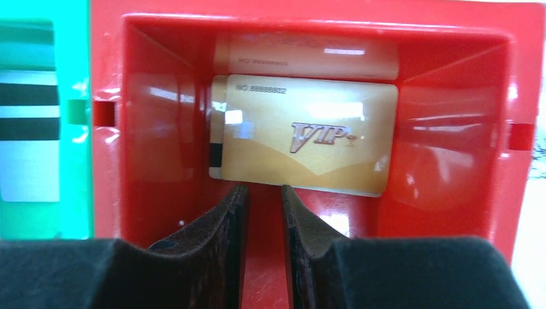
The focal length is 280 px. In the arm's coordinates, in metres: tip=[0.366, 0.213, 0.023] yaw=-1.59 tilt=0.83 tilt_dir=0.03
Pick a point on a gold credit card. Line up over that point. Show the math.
Gold credit card: pixel (308, 130)
Where the gripper would land: (264, 191)
Offset right in the image ≈ 0.022 m
Offset up in the image ≈ 0.032 m
Image right, in the arm's axes = (cos(yaw), sin(yaw)) = (cos(-1.59), sin(-1.59)) = (-0.019, -1.000)
Image up, in the arm's axes = (-sin(yaw), cos(yaw)) = (1.000, -0.019)
Move = offset right × image right + offset up × image up = 0.022 × (-0.019, -1.000) + 0.032 × (1.000, -0.019) = (0.032, -0.023) m
Goal = tip + move = (0.366, 0.213) + (0.032, -0.023) = (0.398, 0.190) m
Length of the move = √(0.032² + (-0.023)²) = 0.039 m
Lined up before moving (within 0.02 m)? 0.039 ≥ 0.02, so no
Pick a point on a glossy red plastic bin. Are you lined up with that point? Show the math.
Glossy red plastic bin: pixel (469, 43)
Where the gripper would land: (264, 191)
Offset right in the image ≈ 0.062 m
Offset up in the image ≈ 0.052 m
Image right, in the arm's axes = (cos(yaw), sin(yaw)) = (cos(-1.59), sin(-1.59)) = (-0.019, -1.000)
Image up, in the arm's axes = (-sin(yaw), cos(yaw)) = (1.000, -0.019)
Move = offset right × image right + offset up × image up = 0.062 × (-0.019, -1.000) + 0.052 × (1.000, -0.019) = (0.051, -0.063) m
Goal = tip + move = (0.366, 0.213) + (0.051, -0.063) = (0.417, 0.150) m
Length of the move = √(0.051² + (-0.063)²) = 0.081 m
Lined up (within 0.02 m)? 0.081 ≥ 0.02, so no
